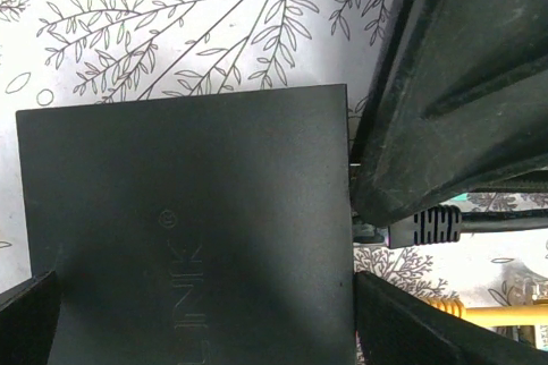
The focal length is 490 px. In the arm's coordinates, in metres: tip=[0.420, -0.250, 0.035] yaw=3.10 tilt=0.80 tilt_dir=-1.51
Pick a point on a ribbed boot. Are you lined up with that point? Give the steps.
Ribbed boot: pixel (435, 227)
Going straight down, the gripper lands at: (207, 276)
Offset right in the picture ≈ 0.068 m
Offset up in the picture ≈ 0.016 m
Picture right, in the arm's axes = (cos(yaw), sin(yaw)) = (cos(3.10), sin(3.10)) = (-0.999, 0.042)
Picture up, in the arm's axes = (-sin(yaw), cos(yaw)) = (-0.042, -0.999)
Move = offset right × picture right + offset up × picture up = 0.068 × (-0.999, 0.042) + 0.016 × (-0.042, -0.999) = (-0.069, -0.013) m
New position = tip + move = (0.420, -0.250) + (-0.069, -0.013) = (0.351, -0.263) m
Distance to move = √((-0.069)² + (-0.013)²) = 0.070 m
Lined up (within 0.02 m)? 0.070 ≥ 0.02, so no
